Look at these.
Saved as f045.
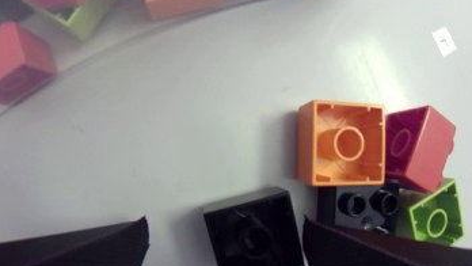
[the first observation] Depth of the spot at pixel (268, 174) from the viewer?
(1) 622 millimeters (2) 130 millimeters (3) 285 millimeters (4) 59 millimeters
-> (2) 130 millimeters
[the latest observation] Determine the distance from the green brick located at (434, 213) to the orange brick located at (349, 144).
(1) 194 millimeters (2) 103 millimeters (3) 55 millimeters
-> (3) 55 millimeters
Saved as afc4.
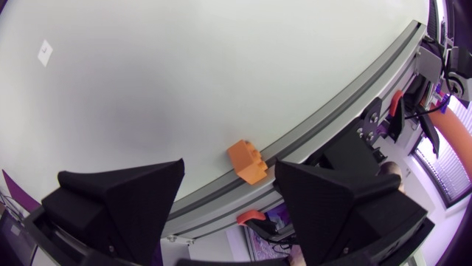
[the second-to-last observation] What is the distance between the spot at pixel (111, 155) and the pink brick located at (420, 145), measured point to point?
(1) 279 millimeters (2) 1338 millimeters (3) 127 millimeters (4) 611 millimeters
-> (3) 127 millimeters
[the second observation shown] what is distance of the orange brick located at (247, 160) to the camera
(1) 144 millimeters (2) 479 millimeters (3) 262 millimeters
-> (1) 144 millimeters
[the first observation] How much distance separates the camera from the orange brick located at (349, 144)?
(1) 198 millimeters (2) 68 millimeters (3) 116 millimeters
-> (3) 116 millimeters
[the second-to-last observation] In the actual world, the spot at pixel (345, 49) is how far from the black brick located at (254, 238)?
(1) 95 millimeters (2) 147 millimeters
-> (1) 95 millimeters
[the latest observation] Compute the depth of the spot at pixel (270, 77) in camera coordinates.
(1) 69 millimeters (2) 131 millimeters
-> (2) 131 millimeters
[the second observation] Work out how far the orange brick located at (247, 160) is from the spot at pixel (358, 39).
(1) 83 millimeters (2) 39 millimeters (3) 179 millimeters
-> (3) 179 millimeters
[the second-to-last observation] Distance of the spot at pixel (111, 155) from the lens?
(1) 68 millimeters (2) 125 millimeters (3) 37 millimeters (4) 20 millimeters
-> (2) 125 millimeters
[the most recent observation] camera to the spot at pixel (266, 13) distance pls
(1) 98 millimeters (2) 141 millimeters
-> (1) 98 millimeters
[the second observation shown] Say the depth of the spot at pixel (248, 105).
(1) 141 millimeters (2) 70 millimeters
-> (1) 141 millimeters
